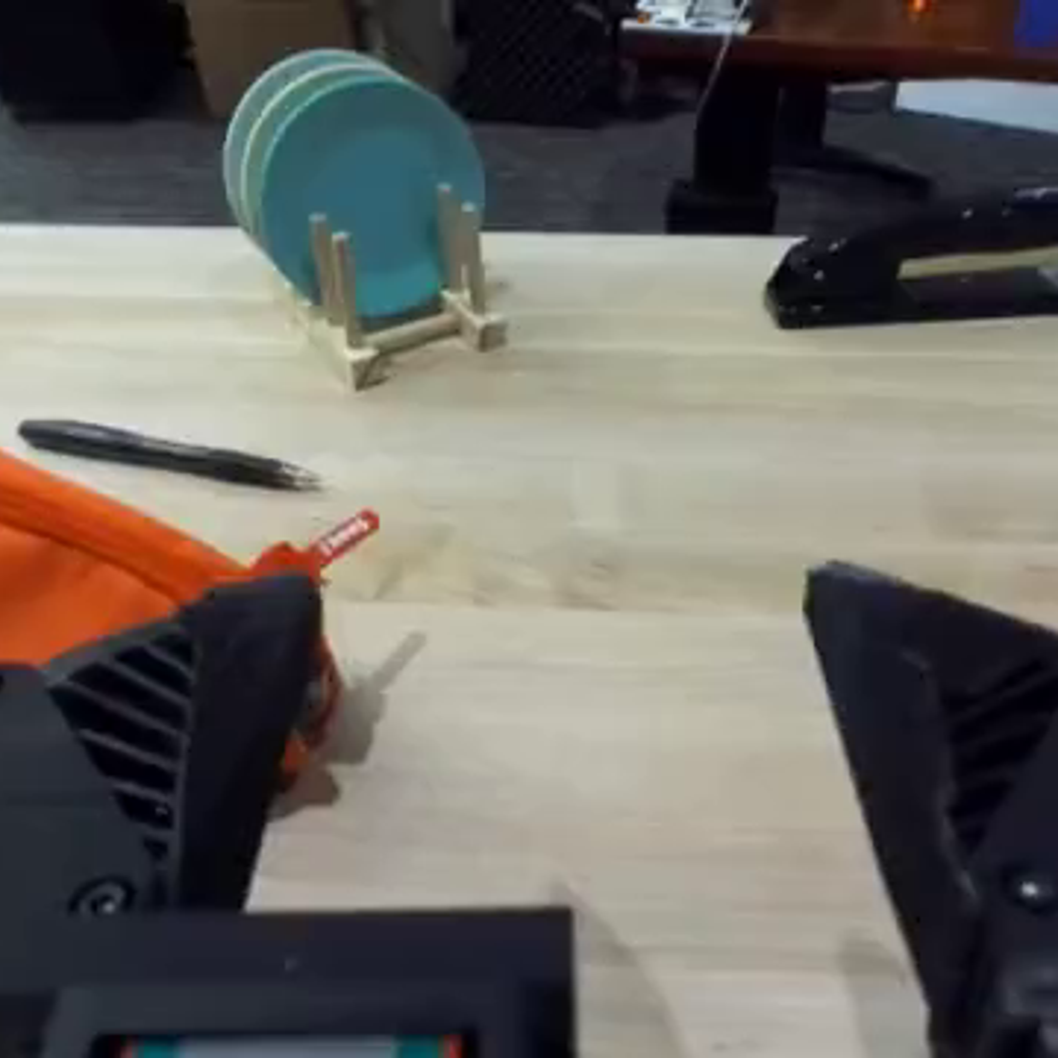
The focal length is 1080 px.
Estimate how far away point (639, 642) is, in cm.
39.0
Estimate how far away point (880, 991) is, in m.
0.29
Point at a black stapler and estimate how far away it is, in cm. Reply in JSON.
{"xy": [977, 260], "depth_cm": 55.1}
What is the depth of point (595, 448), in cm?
47.9
